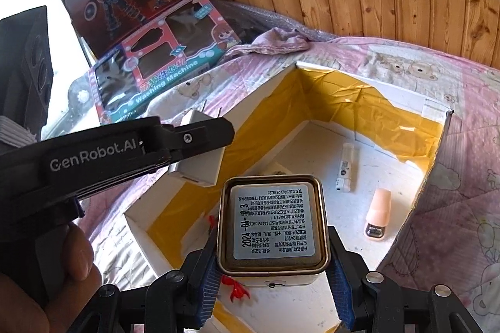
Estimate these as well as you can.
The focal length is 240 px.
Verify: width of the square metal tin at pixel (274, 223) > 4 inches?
No.
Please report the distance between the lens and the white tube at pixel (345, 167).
Approximately 320 millimetres.
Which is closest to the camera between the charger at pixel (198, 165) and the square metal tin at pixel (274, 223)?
The square metal tin.
